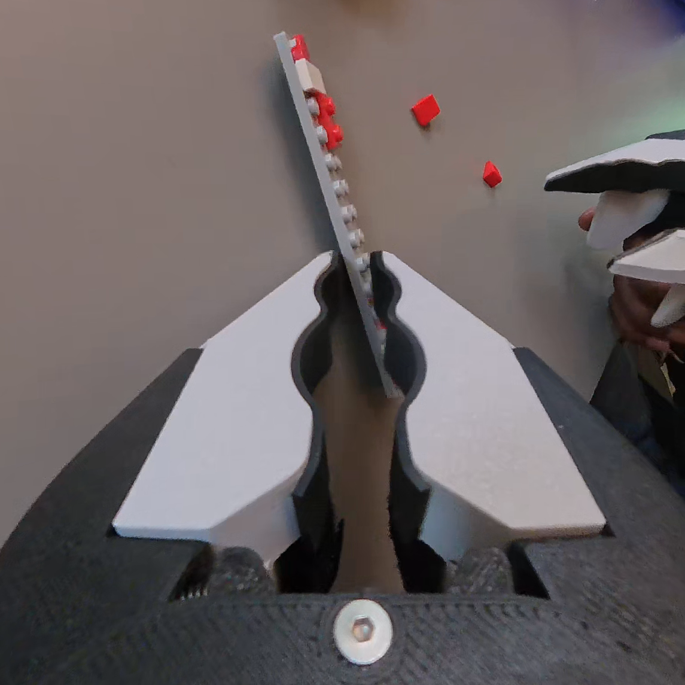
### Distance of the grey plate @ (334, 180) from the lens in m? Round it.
Its depth is about 0.14 metres.

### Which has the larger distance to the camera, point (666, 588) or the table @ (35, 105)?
The table @ (35, 105).

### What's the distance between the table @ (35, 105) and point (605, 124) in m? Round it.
About 0.33 metres apart.

